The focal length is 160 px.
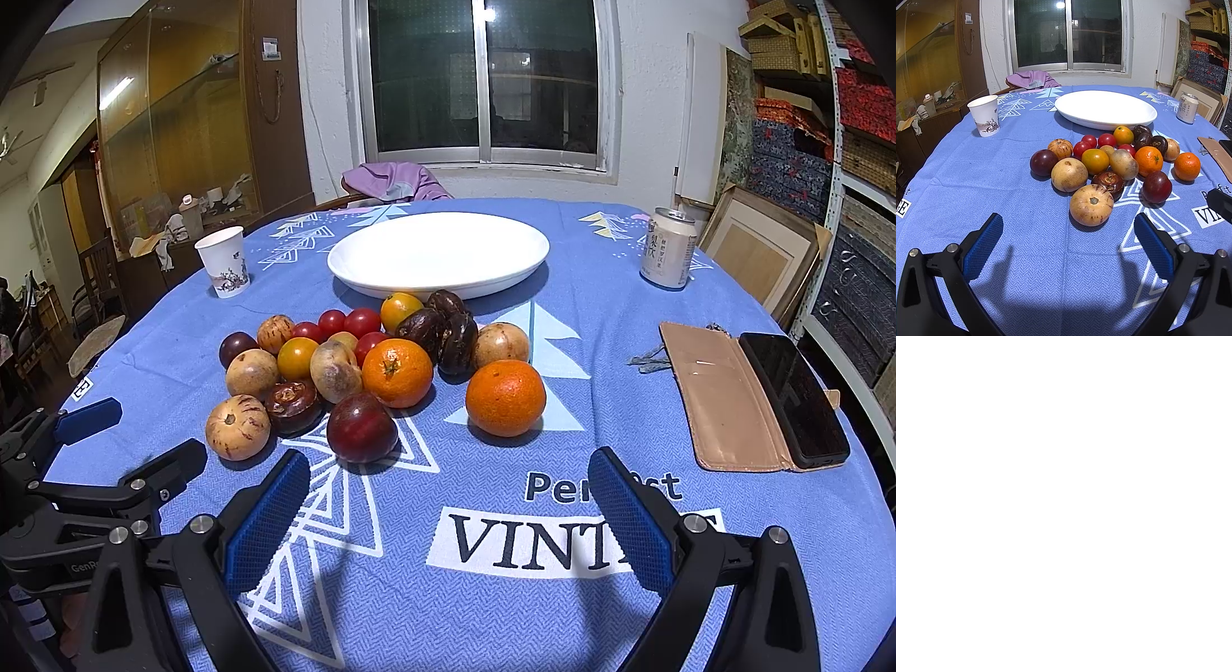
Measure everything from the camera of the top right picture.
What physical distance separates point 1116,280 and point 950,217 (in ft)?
0.692

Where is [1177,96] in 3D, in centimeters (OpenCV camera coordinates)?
(110.8, -71.6, 115.8)

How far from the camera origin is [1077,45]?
1167 mm

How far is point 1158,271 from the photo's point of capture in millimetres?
61

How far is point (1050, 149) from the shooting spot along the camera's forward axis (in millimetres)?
236

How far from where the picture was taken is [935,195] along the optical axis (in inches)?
7.64

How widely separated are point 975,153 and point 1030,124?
14.6 centimetres

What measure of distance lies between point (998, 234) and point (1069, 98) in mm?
406

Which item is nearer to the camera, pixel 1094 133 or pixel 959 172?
pixel 959 172

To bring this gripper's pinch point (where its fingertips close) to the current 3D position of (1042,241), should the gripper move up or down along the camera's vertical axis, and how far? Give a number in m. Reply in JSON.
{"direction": "down", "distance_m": 0.038}

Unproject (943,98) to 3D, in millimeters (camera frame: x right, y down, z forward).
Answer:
(-1152, -665, 1086)

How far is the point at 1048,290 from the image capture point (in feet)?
0.362

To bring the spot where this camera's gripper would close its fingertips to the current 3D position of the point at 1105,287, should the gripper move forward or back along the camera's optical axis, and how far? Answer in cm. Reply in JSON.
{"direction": "back", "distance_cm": 2.2}

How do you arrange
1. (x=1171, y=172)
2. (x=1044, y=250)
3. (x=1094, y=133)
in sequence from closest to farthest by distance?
(x=1044, y=250) → (x=1171, y=172) → (x=1094, y=133)

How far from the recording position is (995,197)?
0.197m

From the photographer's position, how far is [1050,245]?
147 millimetres

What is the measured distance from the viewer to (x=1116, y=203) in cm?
18.3

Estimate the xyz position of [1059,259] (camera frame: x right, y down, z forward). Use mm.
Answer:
(-5, 87, 134)

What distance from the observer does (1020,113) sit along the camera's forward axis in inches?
16.86

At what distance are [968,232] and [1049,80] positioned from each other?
1134mm

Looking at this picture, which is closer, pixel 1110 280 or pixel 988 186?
pixel 1110 280

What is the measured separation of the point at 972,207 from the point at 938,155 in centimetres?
20.4

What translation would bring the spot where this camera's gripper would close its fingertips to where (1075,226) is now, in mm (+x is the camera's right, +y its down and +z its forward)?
(10, 26, 34)

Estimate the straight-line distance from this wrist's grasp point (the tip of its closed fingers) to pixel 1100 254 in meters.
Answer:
0.058

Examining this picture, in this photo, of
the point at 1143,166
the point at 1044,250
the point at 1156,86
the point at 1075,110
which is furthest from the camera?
the point at 1156,86

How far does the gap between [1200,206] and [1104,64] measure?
1564 mm

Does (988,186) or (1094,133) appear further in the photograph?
(1094,133)
